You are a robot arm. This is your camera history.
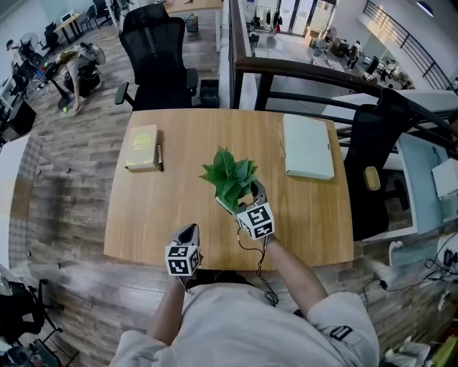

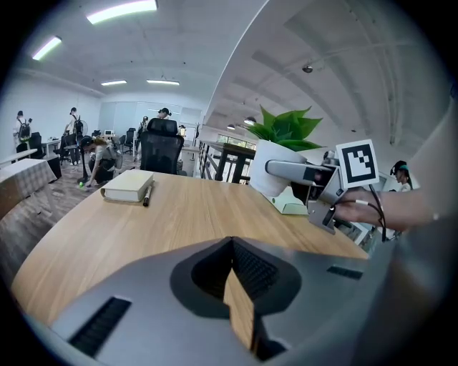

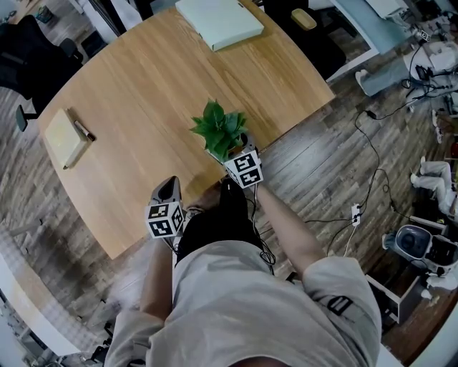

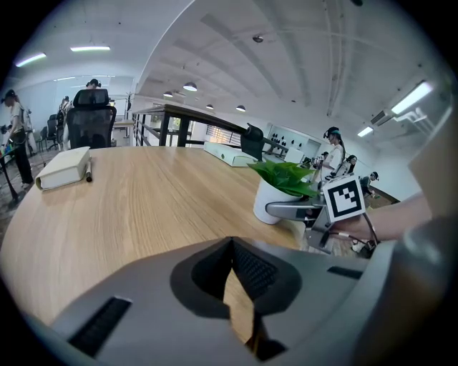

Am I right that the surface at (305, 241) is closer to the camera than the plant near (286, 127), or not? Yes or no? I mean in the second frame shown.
No
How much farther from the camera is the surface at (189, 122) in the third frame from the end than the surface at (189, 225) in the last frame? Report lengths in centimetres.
424.7 centimetres
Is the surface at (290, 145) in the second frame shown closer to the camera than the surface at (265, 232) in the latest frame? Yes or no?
Yes
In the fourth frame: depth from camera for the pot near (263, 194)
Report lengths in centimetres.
23.3 centimetres
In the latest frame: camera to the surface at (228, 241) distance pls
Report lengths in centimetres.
9.8 centimetres
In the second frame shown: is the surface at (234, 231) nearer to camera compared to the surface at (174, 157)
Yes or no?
Yes
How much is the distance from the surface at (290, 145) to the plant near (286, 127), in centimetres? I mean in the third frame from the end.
3.5 centimetres
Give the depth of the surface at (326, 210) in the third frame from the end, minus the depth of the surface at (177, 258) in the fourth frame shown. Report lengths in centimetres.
7.8 centimetres
